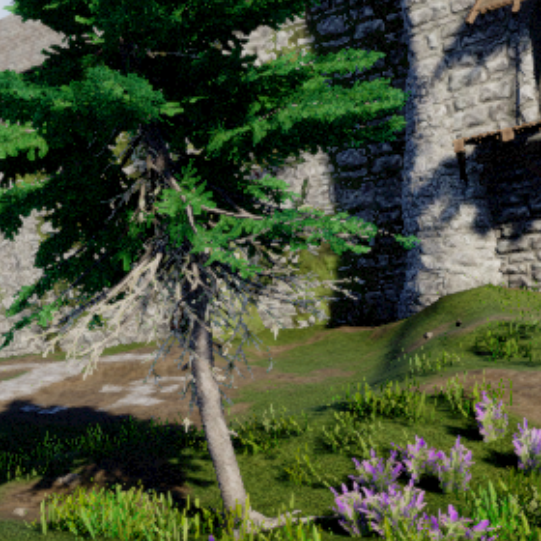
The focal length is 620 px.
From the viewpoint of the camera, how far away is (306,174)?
26745mm

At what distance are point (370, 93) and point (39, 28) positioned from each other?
27269 mm

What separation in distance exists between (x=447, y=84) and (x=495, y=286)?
6.86 meters

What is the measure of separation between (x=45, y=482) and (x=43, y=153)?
5.70m

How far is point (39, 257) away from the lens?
8.38 m

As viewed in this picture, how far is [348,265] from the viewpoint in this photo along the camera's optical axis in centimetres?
2646

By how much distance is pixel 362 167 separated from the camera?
2608 centimetres

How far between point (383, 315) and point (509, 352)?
496 inches

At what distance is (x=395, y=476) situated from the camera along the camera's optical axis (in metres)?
7.84

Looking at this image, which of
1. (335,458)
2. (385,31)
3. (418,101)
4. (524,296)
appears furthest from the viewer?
(385,31)

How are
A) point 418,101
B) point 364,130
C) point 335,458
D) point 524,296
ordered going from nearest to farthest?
point 364,130, point 335,458, point 524,296, point 418,101

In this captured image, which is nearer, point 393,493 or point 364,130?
point 393,493

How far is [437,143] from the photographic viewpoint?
871 inches

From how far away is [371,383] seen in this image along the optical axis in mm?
15620

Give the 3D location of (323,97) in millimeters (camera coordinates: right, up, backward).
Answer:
(480, 1615, -6421)

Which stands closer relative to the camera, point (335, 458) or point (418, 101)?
point (335, 458)

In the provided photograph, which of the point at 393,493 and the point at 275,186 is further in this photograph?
the point at 275,186

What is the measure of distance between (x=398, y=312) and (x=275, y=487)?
1581 centimetres

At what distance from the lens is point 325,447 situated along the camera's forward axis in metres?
9.64

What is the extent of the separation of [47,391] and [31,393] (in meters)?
0.53

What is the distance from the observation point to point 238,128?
6.75 m

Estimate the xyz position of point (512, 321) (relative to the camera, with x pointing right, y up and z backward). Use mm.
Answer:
(5744, -1358, -15450)

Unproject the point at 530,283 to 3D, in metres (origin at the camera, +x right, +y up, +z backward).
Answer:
(8.47, -0.61, -21.54)
